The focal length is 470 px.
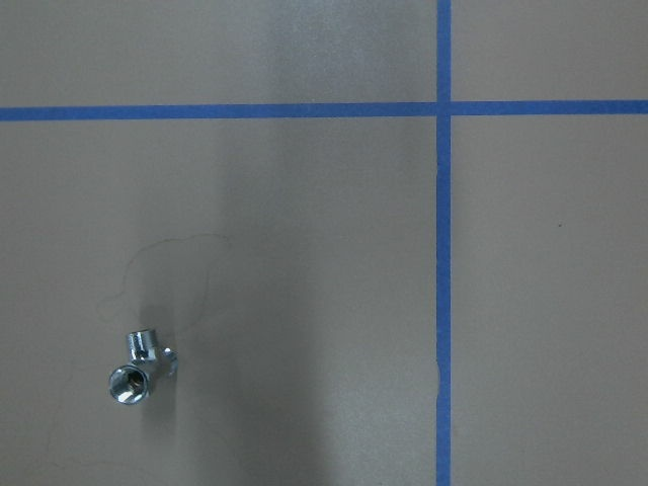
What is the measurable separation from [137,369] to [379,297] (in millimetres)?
169

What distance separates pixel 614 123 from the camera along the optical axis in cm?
33.3

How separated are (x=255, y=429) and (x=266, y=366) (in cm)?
4.6

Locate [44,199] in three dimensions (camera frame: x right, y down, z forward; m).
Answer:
(-0.204, -0.030, 0.339)

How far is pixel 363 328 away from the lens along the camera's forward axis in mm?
333

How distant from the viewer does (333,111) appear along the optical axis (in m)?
0.337

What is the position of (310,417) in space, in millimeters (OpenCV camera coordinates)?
(-10, 126, 333)

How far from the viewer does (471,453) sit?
1.084 feet

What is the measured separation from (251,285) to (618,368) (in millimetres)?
267

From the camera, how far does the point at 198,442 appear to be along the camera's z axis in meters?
0.334

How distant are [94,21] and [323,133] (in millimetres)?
187

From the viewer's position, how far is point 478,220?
333mm

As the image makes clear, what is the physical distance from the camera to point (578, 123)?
0.333 metres

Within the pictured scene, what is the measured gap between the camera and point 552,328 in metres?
0.331

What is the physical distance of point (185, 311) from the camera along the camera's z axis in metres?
0.336

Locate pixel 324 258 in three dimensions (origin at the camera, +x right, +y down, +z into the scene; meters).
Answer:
(0.000, 0.012, 0.335)

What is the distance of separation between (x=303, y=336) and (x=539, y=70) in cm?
25.5

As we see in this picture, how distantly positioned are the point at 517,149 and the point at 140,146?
0.272m
